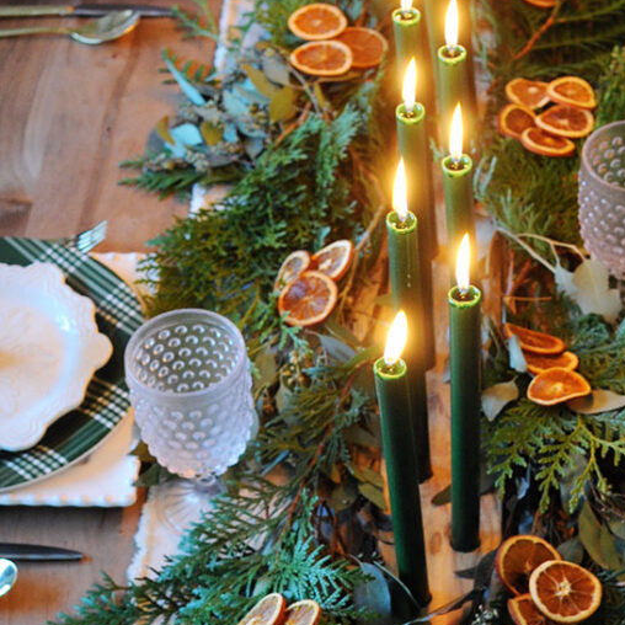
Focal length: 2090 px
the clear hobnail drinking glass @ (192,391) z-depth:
5 ft
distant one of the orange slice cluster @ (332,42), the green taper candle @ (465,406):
the orange slice cluster
